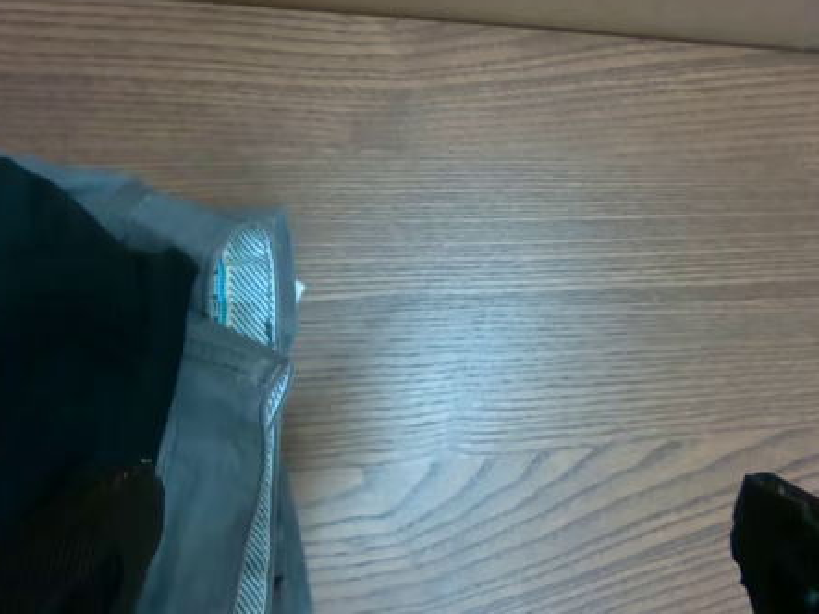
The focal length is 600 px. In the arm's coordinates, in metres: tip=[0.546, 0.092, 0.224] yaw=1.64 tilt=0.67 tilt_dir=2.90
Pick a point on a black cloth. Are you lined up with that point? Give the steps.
Black cloth: pixel (24, 317)
Going straight down, the gripper lands at: (345, 419)
Offset right in the image ≈ -0.106 m
Offset up in the image ≈ 0.036 m
Image right, in the arm's axes = (cos(yaw), sin(yaw)) = (cos(1.64), sin(1.64)) = (-0.069, 0.998)
Image up, in the arm's axes = (-sin(yaw), cos(yaw)) = (-0.998, -0.069)
Move = offset right · image right + offset up · image up = -0.106 · (-0.069, 0.998) + 0.036 · (-0.998, -0.069) = (-0.029, -0.108) m
Goal = tip + move = (0.546, 0.092) + (-0.029, -0.108) = (0.517, -0.016) m
Distance to move = √((-0.029)² + (-0.108)²) = 0.112 m
Lined up (within 0.02 m)? 0.112 ≥ 0.02, so no
